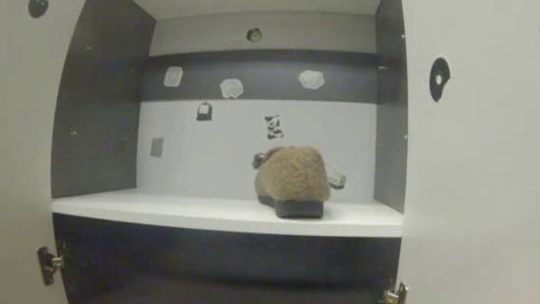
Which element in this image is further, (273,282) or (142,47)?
(142,47)

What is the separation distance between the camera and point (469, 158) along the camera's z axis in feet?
0.580

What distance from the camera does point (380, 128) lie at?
54.9cm

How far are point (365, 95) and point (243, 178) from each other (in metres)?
0.304

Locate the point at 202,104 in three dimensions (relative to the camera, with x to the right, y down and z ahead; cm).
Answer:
(-14.1, -11.4, 64.2)

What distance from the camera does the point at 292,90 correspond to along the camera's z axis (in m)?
0.620

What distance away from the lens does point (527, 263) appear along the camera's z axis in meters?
0.102

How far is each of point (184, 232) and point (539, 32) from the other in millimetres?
603

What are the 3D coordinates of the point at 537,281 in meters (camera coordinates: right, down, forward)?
(0.119, 0.063, 0.091)

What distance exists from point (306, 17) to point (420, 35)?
0.410 m

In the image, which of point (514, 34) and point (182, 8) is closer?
point (514, 34)

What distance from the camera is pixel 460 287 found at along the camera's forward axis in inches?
6.36

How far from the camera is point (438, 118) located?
0.235m

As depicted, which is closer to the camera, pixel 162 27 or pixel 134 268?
pixel 134 268

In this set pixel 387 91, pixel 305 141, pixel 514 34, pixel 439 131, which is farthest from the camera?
pixel 305 141

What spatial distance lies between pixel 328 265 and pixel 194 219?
31.3cm

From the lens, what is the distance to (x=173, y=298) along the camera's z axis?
43.9 cm

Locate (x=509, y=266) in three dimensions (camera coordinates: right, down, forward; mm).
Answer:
(122, 63, 116)

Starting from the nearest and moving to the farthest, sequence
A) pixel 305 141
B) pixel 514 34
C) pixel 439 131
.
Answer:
pixel 514 34, pixel 439 131, pixel 305 141

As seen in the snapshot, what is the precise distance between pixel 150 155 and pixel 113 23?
0.327 m

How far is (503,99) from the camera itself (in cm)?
13.9

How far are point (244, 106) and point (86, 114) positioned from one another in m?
0.308

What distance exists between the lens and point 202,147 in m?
0.637
